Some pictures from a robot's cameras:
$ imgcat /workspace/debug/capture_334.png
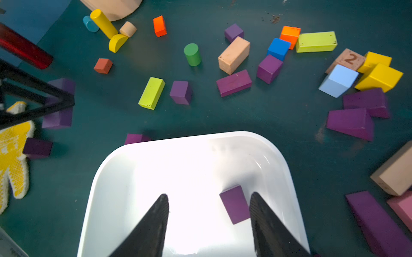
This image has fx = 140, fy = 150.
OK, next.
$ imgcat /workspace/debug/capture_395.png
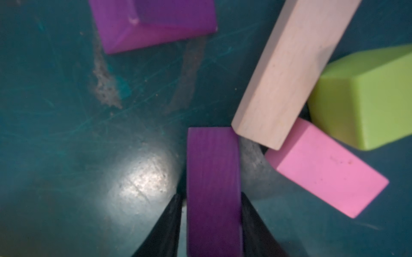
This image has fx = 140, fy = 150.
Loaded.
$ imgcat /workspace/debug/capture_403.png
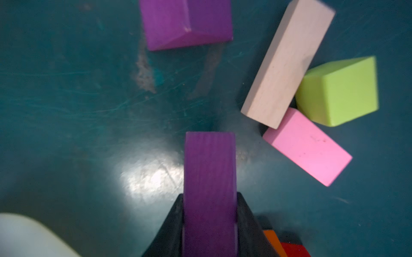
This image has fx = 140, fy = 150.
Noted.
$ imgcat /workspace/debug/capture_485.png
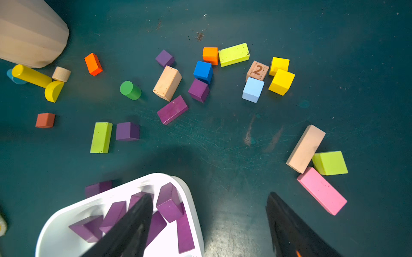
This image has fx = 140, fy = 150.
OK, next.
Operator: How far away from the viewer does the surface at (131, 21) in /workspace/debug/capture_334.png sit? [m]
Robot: 0.406 m
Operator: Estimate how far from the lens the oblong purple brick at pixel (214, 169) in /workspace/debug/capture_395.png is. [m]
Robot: 0.081 m
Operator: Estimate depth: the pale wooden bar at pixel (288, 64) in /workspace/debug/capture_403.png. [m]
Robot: 0.092 m
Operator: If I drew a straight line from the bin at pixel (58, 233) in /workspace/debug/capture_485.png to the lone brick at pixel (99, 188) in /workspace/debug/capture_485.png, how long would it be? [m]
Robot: 0.079 m
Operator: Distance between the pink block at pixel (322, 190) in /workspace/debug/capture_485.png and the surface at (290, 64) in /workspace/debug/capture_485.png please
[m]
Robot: 0.219 m
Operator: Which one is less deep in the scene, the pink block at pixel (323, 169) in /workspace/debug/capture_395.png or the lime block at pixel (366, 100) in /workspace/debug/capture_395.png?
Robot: The lime block
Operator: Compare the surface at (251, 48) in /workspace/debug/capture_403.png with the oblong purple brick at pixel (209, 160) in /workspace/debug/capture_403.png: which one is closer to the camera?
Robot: The oblong purple brick at pixel (209, 160) in /workspace/debug/capture_403.png
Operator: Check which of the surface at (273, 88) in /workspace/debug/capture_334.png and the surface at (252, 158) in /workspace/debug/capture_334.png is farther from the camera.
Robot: The surface at (273, 88) in /workspace/debug/capture_334.png
